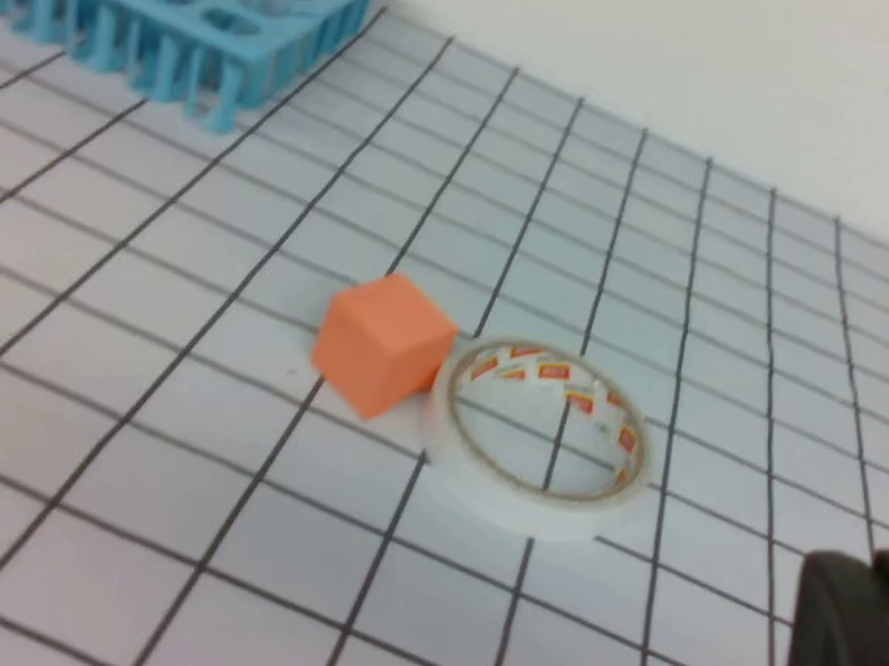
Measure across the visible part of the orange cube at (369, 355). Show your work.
Real size ~ 4.9 cm
Edge pixels: (336, 389), (428, 297)
Apparent size = sqrt((428 - 336)**2 + (389 - 297)**2) = 130 px
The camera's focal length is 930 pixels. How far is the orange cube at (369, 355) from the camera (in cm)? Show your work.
Distance from the camera = focal length * real size / apparent size = 930 * 4.9 / 130 = 35.1 cm
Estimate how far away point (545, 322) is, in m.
0.44
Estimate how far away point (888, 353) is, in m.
0.53
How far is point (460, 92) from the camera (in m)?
0.57
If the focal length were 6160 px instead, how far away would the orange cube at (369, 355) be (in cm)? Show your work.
Distance from the camera = focal length * real size / apparent size = 6160 * 4.9 / 130 = 232.2 cm
